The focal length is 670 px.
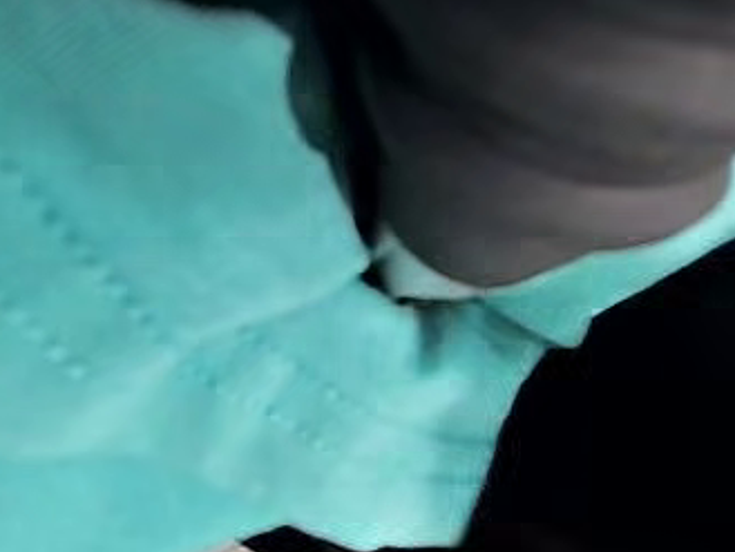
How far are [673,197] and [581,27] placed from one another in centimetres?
3.1

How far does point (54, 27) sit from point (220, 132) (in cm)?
2.1

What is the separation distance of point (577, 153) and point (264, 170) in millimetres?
37

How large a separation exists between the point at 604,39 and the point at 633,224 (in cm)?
3.0

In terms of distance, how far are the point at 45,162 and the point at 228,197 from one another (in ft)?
0.07

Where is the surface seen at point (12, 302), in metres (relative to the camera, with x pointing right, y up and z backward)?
(-0.042, -0.003, -0.078)

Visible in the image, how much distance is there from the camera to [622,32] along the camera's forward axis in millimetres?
68

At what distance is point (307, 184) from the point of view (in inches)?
3.30

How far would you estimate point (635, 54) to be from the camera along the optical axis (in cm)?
7.0

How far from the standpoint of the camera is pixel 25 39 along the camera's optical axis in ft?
0.23

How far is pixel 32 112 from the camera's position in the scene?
2.86 inches

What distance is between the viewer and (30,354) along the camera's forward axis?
0.08 m

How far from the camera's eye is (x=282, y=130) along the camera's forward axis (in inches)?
3.19

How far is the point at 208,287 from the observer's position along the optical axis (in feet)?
0.28

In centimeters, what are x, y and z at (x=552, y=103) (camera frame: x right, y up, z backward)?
(2.0, 1.9, -7.5)

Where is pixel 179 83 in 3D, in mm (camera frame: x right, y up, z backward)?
(-22, 22, -75)

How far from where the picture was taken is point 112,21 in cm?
7.1

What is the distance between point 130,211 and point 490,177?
0.04 meters
